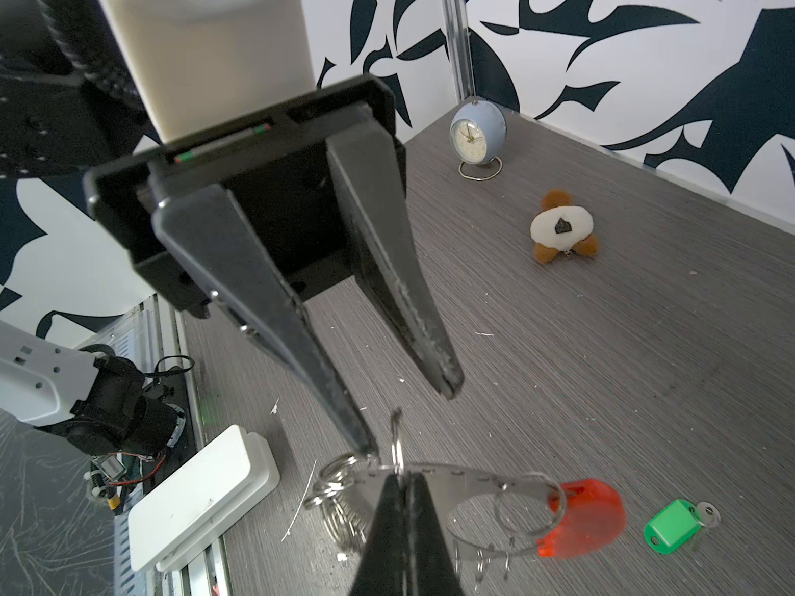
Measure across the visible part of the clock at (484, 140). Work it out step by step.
True size ≈ 8.8 cm
Edges: (451, 140), (504, 140)
Size in the image = 504 − 451 = 53 px
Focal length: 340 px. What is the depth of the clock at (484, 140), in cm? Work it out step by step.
Distance from the camera = focal length × true size / size in the image = 340 × 8.8 / 53 = 56.5 cm
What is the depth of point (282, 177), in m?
0.110
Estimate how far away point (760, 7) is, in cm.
34.4
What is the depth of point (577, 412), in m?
0.352
